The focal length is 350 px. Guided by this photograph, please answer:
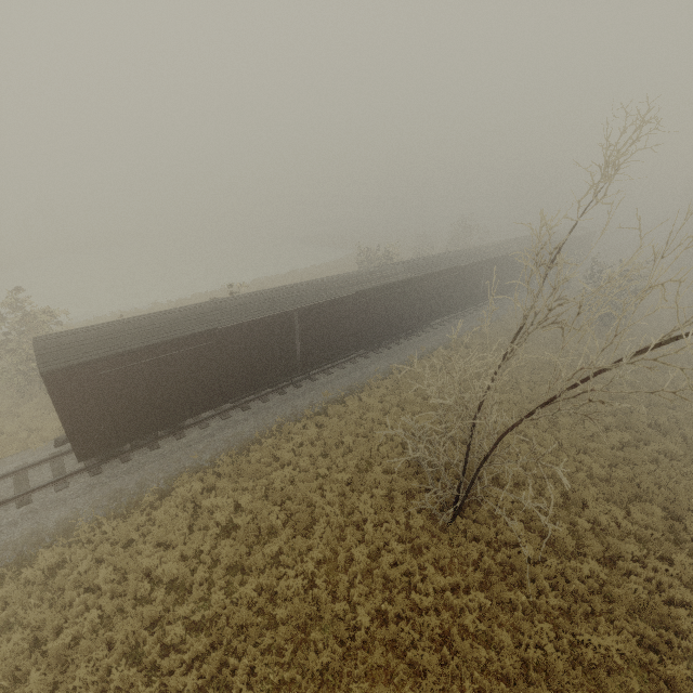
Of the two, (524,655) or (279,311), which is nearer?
(524,655)

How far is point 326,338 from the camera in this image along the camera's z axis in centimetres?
1814

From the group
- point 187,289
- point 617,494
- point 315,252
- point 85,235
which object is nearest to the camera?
point 617,494

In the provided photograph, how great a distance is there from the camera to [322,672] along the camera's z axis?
333 inches

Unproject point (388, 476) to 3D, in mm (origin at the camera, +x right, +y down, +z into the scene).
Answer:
(1629, 5098, 13539)

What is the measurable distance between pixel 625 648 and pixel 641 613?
1516 mm

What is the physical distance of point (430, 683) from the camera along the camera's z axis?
8.02m

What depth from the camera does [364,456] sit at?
48.0 feet

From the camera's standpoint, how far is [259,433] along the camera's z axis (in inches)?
620

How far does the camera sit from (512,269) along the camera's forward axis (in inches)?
1204

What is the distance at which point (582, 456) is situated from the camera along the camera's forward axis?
14.6 metres

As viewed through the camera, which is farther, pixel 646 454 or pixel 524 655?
pixel 646 454

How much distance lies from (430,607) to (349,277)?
50.8ft

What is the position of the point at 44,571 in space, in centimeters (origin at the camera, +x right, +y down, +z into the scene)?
(-921, 686, 1059)

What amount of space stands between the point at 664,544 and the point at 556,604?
4603 millimetres

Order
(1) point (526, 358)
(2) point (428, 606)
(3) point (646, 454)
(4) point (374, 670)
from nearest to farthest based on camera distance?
(4) point (374, 670) → (2) point (428, 606) → (3) point (646, 454) → (1) point (526, 358)

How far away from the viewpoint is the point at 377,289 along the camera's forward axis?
1959 centimetres

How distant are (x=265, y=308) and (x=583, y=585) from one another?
14623 mm

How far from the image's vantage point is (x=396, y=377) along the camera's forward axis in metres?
20.5

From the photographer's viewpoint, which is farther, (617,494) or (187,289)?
(187,289)

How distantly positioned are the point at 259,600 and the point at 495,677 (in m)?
6.21
